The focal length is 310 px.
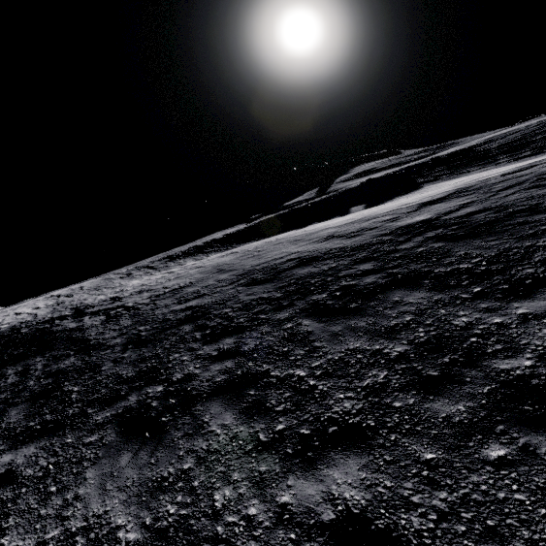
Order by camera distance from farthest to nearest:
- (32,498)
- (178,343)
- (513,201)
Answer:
(513,201) → (178,343) → (32,498)

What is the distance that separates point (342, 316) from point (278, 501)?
366 centimetres

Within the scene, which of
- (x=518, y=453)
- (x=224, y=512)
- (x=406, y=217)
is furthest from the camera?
(x=406, y=217)

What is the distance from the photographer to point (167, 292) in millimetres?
13751

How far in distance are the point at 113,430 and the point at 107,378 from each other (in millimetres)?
2355

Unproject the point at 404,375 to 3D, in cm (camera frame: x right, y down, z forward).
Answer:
(176, 138, 420)

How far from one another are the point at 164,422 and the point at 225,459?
1619mm

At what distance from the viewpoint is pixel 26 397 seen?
7.80 m

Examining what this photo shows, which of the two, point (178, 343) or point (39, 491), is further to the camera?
point (178, 343)

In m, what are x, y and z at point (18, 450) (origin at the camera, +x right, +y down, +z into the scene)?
(-4.78, 3.34, 5.63)

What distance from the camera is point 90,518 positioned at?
12.2ft

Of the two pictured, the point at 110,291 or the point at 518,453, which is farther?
the point at 110,291

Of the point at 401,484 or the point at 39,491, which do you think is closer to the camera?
the point at 401,484

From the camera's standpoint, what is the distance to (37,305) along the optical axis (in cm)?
2087

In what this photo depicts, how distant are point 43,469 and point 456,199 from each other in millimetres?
13932

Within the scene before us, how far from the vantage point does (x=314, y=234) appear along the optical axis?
15.7 m

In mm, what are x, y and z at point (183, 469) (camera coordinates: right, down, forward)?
(-1166, 2566, 3961)

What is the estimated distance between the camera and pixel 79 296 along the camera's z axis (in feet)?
66.6

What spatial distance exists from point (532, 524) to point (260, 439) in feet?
8.85

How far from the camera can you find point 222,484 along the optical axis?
141 inches

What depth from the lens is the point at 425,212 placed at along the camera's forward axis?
37.4 feet

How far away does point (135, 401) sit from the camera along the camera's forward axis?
5919mm

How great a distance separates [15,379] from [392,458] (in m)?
11.1
